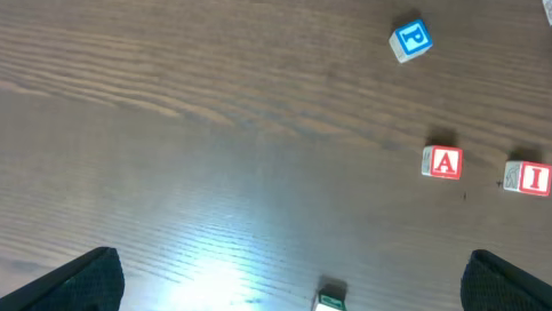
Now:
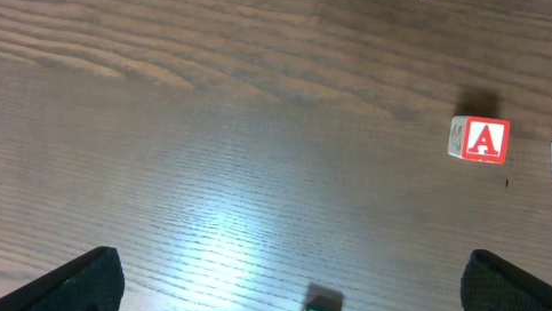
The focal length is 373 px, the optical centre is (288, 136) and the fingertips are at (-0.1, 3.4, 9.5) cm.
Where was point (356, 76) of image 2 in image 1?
[354, 117]
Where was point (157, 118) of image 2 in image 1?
[206, 147]
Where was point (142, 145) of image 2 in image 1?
[193, 168]
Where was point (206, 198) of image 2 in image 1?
[242, 208]
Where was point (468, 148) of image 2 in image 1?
[434, 168]
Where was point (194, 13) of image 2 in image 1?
[237, 71]
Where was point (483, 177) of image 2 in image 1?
[447, 190]
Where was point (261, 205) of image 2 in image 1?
[283, 213]
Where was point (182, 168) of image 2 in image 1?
[224, 185]
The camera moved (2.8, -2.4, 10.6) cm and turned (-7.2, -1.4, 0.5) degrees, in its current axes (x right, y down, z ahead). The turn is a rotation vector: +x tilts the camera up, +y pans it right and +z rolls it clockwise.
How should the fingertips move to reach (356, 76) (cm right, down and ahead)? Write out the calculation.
Match in image 1: (354, 117)
Lens distortion: small
Without the rotation = (354, 117) rotated by (7.2, 1.4, -0.5) degrees = (364, 69)
Shift in x = 364 - 356 = 8 px, too small to triangulate
Depth by eye ≈ 28.9 cm
Right of the camera = (x - centre x) * depth / focal length = (356 - 288) * 28.9 / 373 = 5.3 cm
Down from the camera = (y - centre y) * depth / focal length = (76 - 136) * 28.9 / 373 = -4.6 cm
From the fingertips = (right, down, depth) - fingertips = (5.3, -4.6, 28.9) - (-0.1, 3.4, 9.5) = (5.4, -8.0, 19.4) cm
Is that point where the fingertips would close? no
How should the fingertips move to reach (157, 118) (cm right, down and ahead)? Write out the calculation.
Match in image 1: (206, 147)
Lens distortion: small
Without the rotation = (206, 147) rotated by (7.2, 1.4, -0.5) degrees = (215, 101)
Shift in x = 215 - 157 = 58 px
Pixels from centre = 215 - 288 = -73 px
Depth = (focal length * move right - pixels from centre * move ahead) / shift = (373 * 2.8 - (-73) * 10.6) / 58 = (1044.4 - (-773.8)) / 58 = 1818.2 / 58 = 31.3 cm
Right of the camera = (x - centre x) * depth / focal length = (157 - 288) * 31.3 / 373 = -11.0 cm
Down from the camera = (y - centre y) * depth / focal length = (118 - 136) * 31.3 / 373 = -1.5 cm
From the fingertips = (right, down, depth) - fingertips = (-11.0, -1.5, 31.3) - (-0.1, 3.4, 9.5) = (-10.9, -4.9, 21.8) cm
Is that point where the fingertips would close? no
